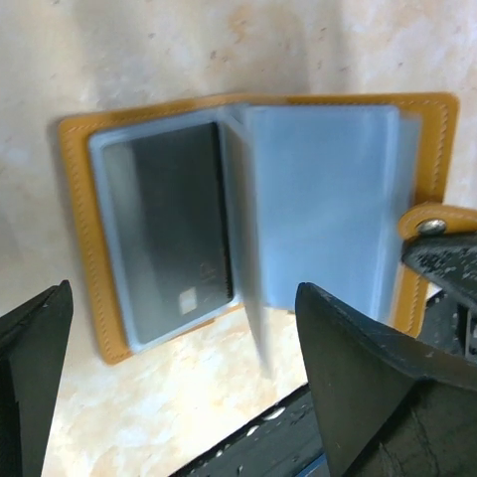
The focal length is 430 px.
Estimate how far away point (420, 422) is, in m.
0.070
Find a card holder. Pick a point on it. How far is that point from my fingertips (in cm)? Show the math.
Where the fingertips would meet: pixel (183, 294), depth ≈ 14.9 cm
Card holder: pixel (244, 193), depth ≈ 18.1 cm
Forward = object depth - fingertip depth = 18.1 - 14.9 = 3.2 cm
Right of the fingertips ≈ 2.6 cm
Down from the fingertips ≈ -3.8 cm
Total distance = sqrt(forward^2 + right^2 + down^2) = sqrt(3.2^2 + 2.6^2 + (-3.8)^2) = 5.6 cm
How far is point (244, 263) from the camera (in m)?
0.198
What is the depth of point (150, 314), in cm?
19.0
